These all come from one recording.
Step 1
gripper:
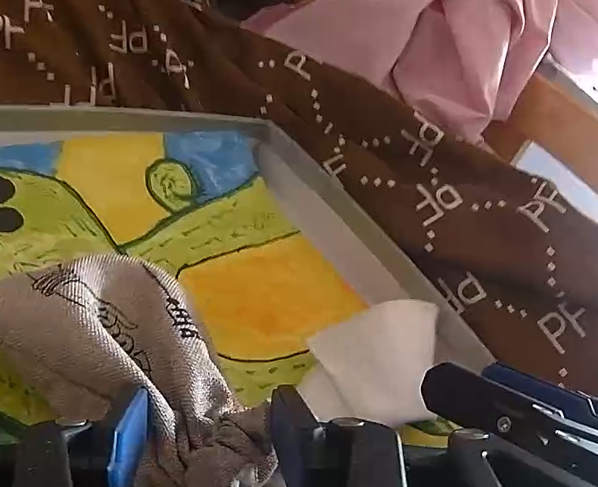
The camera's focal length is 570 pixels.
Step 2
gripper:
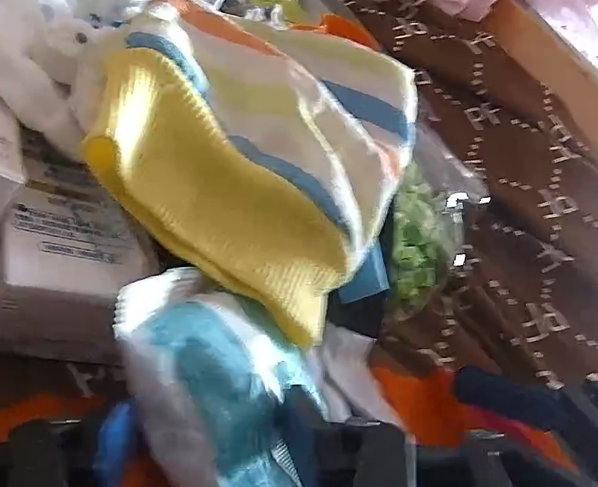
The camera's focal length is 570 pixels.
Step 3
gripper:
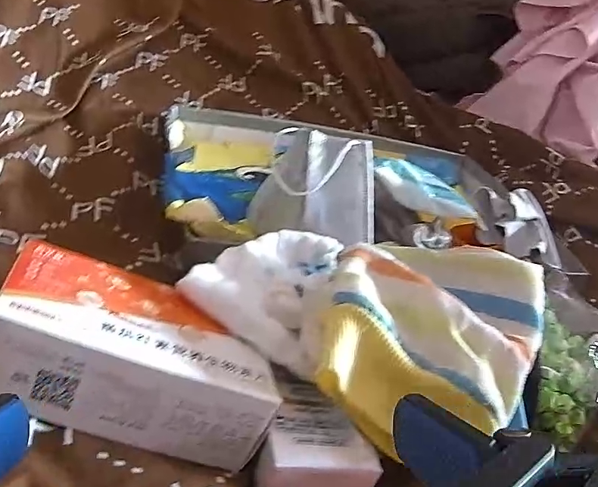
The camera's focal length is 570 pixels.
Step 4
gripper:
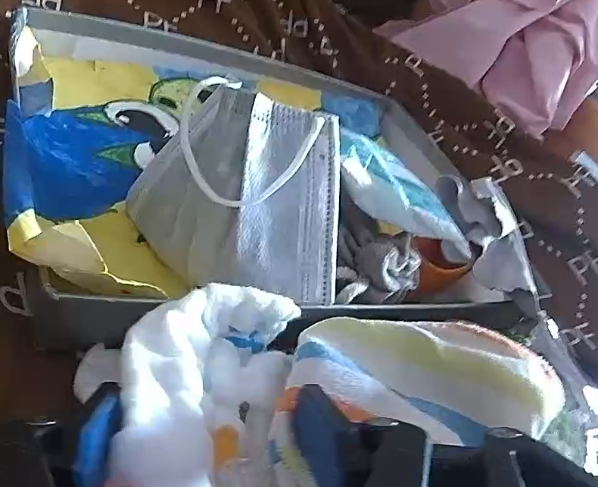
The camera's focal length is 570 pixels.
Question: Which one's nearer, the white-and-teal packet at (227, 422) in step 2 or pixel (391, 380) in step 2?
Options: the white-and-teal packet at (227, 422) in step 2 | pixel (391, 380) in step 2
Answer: the white-and-teal packet at (227, 422) in step 2

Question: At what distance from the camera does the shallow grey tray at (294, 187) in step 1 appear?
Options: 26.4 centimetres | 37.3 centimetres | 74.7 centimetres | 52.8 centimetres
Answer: 37.3 centimetres

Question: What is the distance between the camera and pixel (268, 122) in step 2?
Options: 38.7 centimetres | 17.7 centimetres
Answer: 17.7 centimetres

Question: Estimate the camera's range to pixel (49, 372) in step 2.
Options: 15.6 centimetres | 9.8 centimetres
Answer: 15.6 centimetres

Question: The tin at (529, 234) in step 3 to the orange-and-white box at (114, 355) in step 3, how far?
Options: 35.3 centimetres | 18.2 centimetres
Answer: 35.3 centimetres

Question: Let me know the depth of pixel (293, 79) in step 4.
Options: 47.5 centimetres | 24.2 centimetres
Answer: 47.5 centimetres

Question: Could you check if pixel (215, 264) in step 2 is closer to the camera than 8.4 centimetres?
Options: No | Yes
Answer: No

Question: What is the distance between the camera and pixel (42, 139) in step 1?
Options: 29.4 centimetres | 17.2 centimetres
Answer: 29.4 centimetres

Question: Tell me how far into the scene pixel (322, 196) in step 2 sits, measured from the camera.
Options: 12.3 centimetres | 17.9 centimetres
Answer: 17.9 centimetres

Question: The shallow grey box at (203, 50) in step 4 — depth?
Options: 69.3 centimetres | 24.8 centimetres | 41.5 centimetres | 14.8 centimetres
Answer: 41.5 centimetres

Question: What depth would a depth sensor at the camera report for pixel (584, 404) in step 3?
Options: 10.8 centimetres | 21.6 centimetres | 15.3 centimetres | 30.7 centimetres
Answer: 30.7 centimetres

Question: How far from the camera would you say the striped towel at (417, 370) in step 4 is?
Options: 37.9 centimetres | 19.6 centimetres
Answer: 19.6 centimetres

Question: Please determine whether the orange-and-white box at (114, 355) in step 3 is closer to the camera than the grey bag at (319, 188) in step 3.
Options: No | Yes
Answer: Yes

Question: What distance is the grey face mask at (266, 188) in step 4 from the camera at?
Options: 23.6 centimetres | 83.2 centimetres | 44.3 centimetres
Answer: 23.6 centimetres

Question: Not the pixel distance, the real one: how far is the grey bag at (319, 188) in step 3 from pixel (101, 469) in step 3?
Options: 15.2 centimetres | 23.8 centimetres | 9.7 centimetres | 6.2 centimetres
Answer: 23.8 centimetres

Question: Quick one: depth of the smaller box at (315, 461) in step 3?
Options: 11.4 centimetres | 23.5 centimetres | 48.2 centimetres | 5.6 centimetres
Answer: 23.5 centimetres

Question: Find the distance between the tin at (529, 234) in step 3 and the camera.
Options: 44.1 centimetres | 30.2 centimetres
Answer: 44.1 centimetres

